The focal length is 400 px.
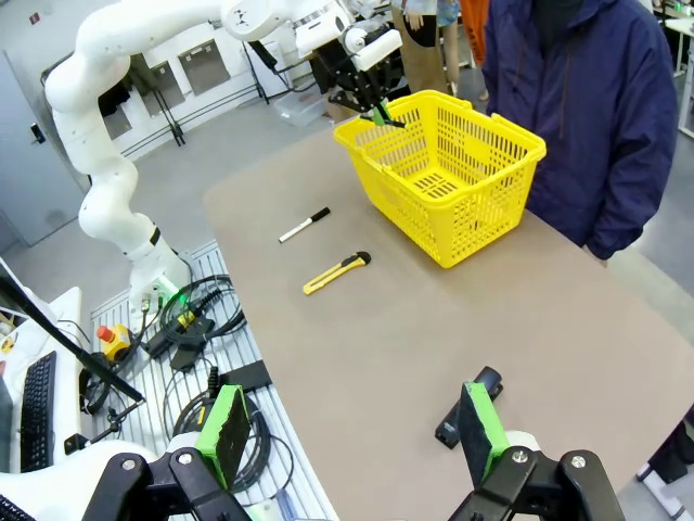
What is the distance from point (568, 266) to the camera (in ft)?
1.93

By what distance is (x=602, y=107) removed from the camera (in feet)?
1.58

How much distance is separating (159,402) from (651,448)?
0.88 metres

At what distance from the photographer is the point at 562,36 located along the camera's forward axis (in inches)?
18.37

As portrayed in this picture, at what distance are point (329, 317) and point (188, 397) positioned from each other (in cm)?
33.1

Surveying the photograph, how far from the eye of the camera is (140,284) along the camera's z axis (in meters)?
0.91

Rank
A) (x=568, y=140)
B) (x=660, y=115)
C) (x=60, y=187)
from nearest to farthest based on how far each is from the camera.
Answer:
1. (x=660, y=115)
2. (x=568, y=140)
3. (x=60, y=187)

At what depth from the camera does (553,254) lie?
2.012 ft

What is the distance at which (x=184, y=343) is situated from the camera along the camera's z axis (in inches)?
31.70

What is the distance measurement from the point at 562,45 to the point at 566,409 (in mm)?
546

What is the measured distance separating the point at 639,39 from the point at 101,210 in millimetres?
1053

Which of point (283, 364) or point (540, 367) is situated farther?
point (283, 364)

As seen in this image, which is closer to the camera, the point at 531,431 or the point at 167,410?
the point at 531,431

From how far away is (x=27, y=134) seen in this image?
2.63 m

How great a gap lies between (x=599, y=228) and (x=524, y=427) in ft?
1.33

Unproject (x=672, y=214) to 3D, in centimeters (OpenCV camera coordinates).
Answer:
(166.6, -28.9, 144.1)

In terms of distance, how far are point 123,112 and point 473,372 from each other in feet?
13.89

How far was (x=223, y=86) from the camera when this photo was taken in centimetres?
376.9

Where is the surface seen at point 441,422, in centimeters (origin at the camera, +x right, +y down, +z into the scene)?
(14.1, 20.3, 49.8)

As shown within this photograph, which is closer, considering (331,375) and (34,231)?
(331,375)

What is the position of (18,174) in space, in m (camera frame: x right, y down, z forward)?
(-3.037, -0.938, 2.814)

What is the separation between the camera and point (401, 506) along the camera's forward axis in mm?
458

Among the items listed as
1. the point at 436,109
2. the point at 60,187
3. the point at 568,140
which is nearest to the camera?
the point at 568,140
